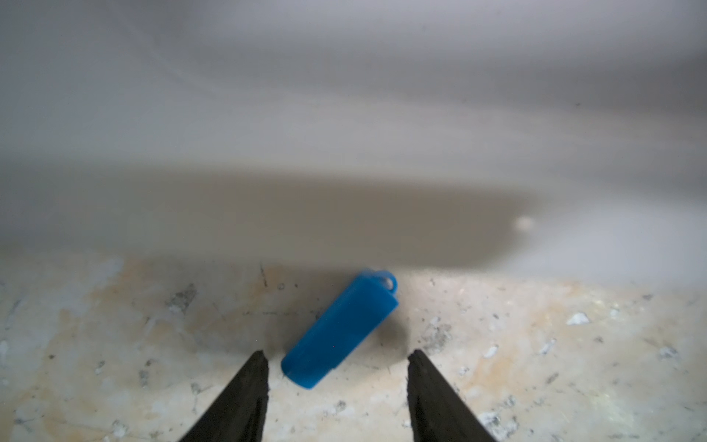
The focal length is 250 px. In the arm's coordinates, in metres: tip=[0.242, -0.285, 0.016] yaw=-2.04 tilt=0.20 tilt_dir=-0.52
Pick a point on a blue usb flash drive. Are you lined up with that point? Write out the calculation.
Blue usb flash drive: at (366, 301)
Where the gripper would land: (347, 361)
Gap right in the image ≈ 0.006 m
Gap up in the image ≈ 0.026 m
Image right, in the arm's axes = (cos(yaw), sin(yaw)) = (cos(-2.04), sin(-2.04)) = (-0.452, -0.892)
Image up, in the arm's axes = (-sin(yaw), cos(yaw)) = (0.892, -0.452)
Move = gap right · image right + gap up · image up = 0.006 · (-0.452, -0.892) + 0.026 · (0.892, -0.452) = (0.020, -0.017) m
New position = tip + move = (0.242, -0.285) + (0.020, -0.017) = (0.262, -0.302) m
Length of the move = √(0.020² + (-0.017)²) = 0.026 m
Lined up (within 0.02 m)? 0.026 ≥ 0.02, so no
